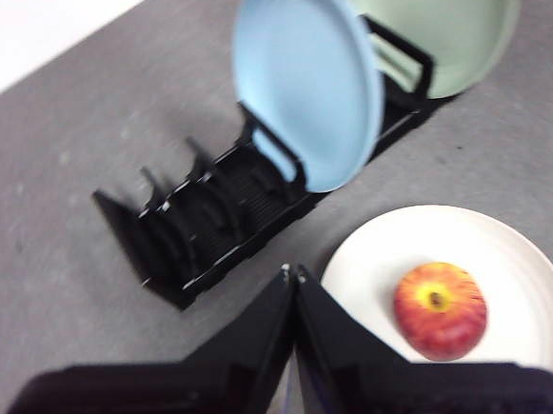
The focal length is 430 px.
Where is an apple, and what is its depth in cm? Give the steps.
Location: (440, 304)
Edge pixels: (401, 328), (480, 293)
Size in pixels = sqrt((480 - 401)**2 + (328 - 293)**2) = 86 px
Physical size ~ 6.3 cm
Depth = focal length * physical size / size in pixels = 430 * 6.3 / 86 = 31.5 cm
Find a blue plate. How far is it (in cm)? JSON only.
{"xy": [308, 78], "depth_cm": 41.9}
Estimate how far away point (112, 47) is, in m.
0.65
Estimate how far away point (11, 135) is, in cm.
59.2
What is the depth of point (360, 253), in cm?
40.2
